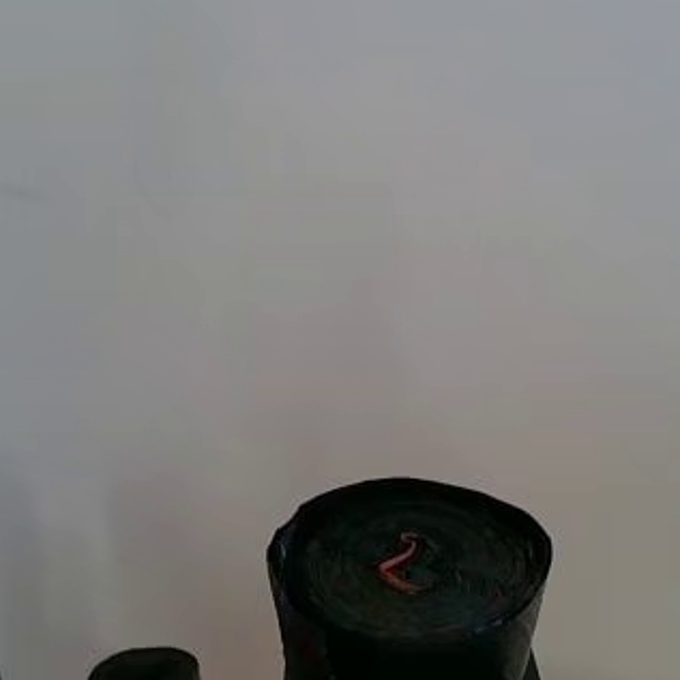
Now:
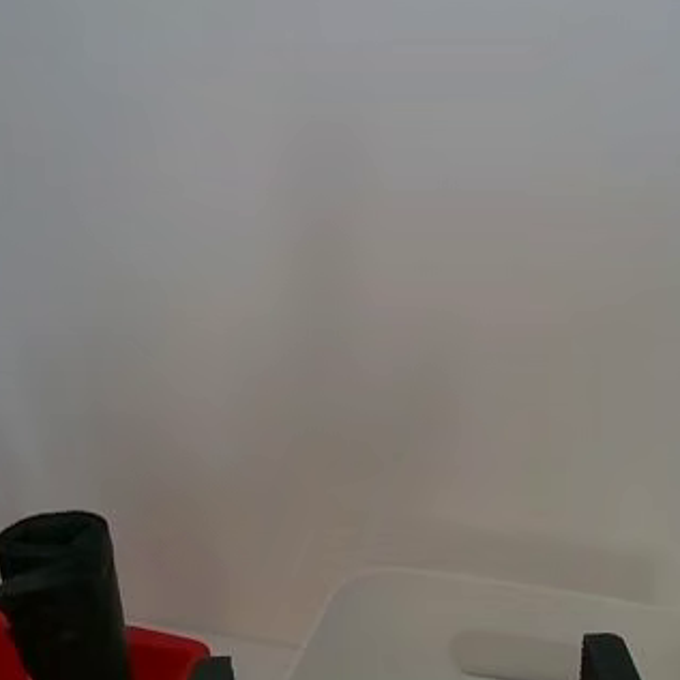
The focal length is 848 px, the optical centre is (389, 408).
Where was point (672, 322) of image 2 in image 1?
out of view
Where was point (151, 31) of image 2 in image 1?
[256, 181]
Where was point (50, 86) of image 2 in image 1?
[156, 228]
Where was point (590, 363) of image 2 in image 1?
[673, 509]
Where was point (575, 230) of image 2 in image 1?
[661, 381]
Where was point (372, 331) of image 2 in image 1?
[454, 468]
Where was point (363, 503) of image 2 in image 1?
hidden
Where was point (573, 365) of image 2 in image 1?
[655, 511]
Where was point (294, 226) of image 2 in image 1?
[383, 365]
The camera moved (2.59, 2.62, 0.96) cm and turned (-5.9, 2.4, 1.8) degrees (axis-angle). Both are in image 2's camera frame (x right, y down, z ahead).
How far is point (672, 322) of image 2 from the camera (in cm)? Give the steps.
In image 1: out of view, so can't triangulate
Estimated depth ≈ 42.1 cm
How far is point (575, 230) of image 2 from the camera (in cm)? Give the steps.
In image 1: (661, 381)
Lens distortion: small
Without the rotation = (661, 381) rotated by (5.9, -2.4, -1.8) degrees = (622, 286)
Disparity in y = 286 - 230 = 56 px
Pixels from centre = 286 - 408 = -122 px
Depth = (focal length × move down - pixels from centre × move ahead) / disparity = (848 × 2.62 - (-122) × 0.96) / 56 = (2221.76 - (-117.12)) / 56 = 2338.88 / 56 = 41.8 cm
